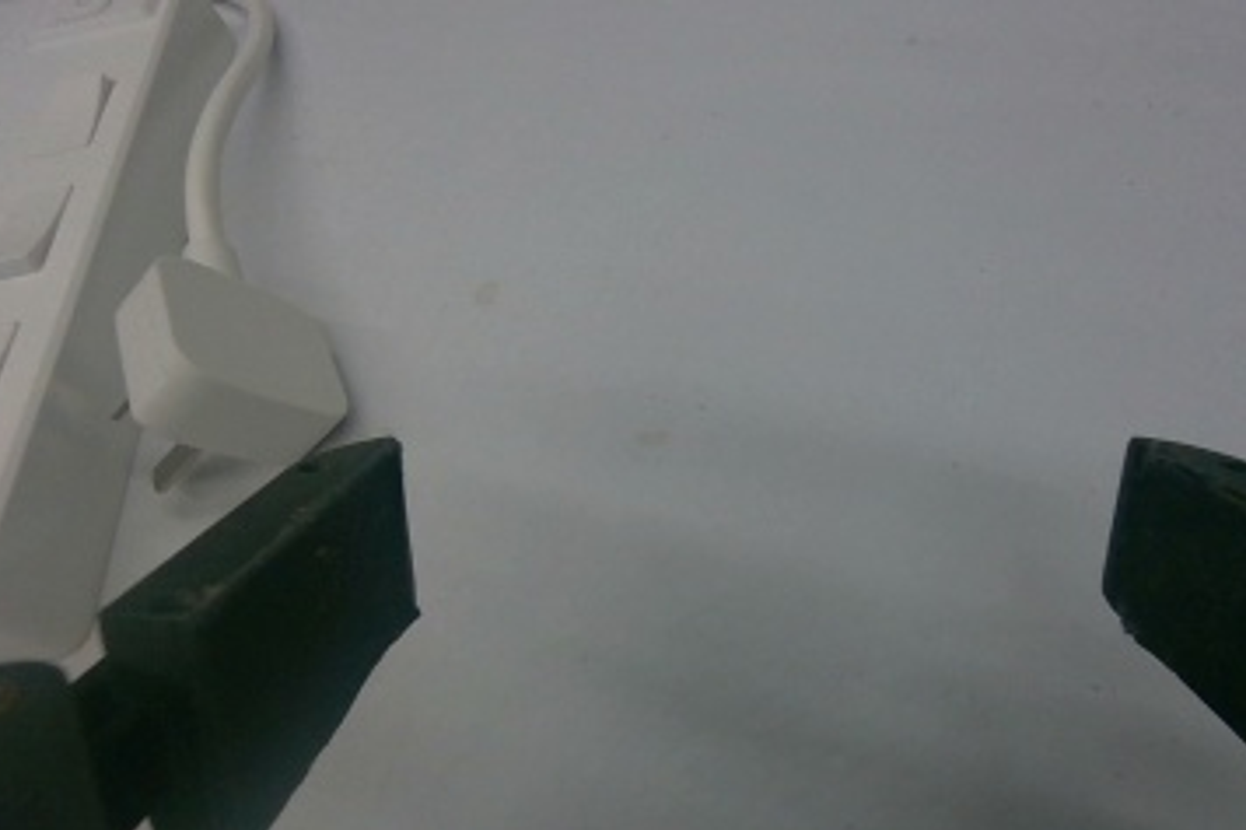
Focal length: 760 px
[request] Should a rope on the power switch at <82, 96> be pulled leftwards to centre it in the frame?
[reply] no
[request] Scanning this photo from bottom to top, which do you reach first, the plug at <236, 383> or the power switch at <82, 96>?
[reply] the plug
